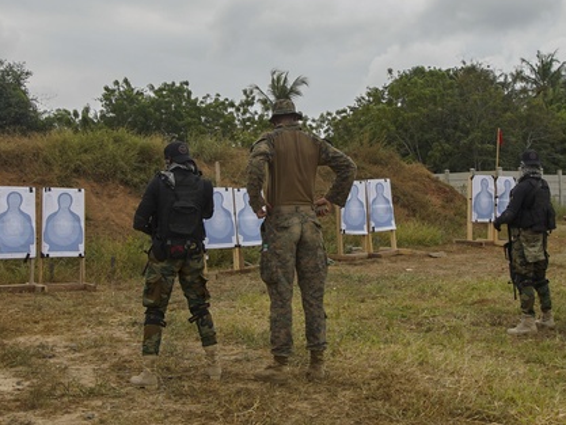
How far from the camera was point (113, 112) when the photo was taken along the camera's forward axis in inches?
1132

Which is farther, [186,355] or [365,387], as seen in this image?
[186,355]

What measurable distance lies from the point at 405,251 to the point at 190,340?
361 inches

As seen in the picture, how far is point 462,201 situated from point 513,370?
1879cm

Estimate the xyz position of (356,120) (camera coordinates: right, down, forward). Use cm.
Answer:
(362, -470, 3590)

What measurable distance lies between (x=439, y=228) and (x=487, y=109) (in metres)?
16.7

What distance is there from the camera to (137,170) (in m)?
17.0

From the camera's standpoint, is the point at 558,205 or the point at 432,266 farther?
the point at 558,205

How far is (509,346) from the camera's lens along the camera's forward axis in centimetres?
648

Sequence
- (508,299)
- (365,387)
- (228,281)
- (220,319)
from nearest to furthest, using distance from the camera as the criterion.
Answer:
(365,387) → (220,319) → (508,299) → (228,281)

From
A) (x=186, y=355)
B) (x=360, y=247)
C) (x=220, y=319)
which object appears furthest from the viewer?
(x=360, y=247)

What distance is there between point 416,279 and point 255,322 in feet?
14.1

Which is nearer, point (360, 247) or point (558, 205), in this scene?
point (360, 247)

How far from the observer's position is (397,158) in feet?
82.1

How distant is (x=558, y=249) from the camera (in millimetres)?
16236

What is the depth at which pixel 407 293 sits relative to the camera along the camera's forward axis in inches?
377

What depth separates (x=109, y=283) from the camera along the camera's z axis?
11.3 meters

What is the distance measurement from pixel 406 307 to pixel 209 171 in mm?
11182

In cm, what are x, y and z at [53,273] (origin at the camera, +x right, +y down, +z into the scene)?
(-355, 94, 1073)

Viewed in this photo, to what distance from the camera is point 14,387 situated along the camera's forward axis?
508cm

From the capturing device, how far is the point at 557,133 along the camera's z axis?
119 feet

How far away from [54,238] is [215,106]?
2080cm

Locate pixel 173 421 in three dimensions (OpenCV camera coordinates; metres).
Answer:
(-0.68, 1.26, 4.35)
